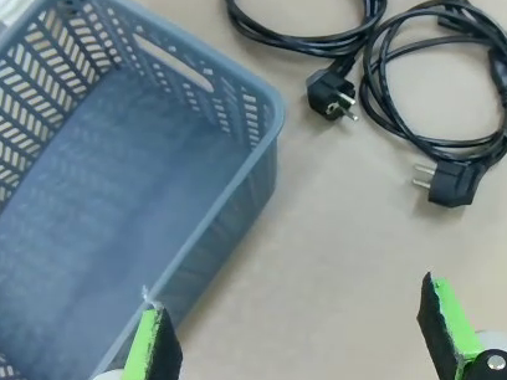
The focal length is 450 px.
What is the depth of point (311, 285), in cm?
34.9
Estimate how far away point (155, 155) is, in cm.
37.2
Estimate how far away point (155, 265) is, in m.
0.347
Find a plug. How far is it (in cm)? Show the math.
Location: (332, 95)
Edge pixels: (332, 71), (332, 121)
Apparent size = 121 - 71 = 50 px
Physical size ≈ 4.2 cm
Depth = focal length * physical size / apparent size = 450 * 4.2 / 50 = 37.8 cm
